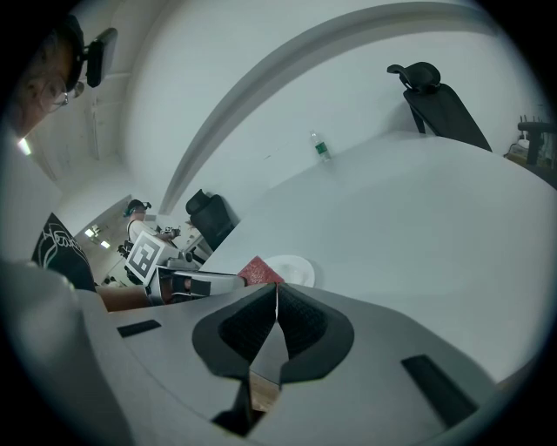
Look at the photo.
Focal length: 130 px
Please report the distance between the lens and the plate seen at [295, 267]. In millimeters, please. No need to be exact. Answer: 206
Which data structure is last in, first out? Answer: A stack
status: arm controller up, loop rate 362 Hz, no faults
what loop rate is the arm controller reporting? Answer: The arm controller is reporting a loop rate of 362 Hz.
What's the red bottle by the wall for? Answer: The bottle by the wall isn't red, it's clear with a green label, and its purpose isn't shown.
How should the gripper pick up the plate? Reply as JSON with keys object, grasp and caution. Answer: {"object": "plate", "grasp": "pinch the rim", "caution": "clear whatever is on or against it first and keep it level"}
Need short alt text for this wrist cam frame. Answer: Gripper view of a white table
